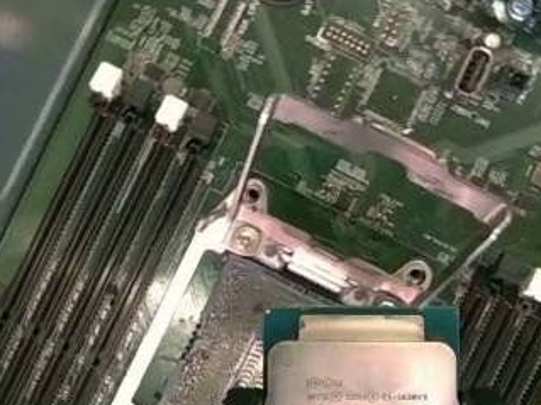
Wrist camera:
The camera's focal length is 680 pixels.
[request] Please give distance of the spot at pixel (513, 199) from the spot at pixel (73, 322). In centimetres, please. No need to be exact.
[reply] Roughly 14 cm
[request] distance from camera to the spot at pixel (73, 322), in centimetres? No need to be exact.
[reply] Roughly 21 cm
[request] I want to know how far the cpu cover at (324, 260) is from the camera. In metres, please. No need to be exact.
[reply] Roughly 0.20 m
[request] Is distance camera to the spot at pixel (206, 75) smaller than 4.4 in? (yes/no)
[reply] No
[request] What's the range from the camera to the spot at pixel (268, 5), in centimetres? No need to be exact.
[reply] Roughly 20 cm
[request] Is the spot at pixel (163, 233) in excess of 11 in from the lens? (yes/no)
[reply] No
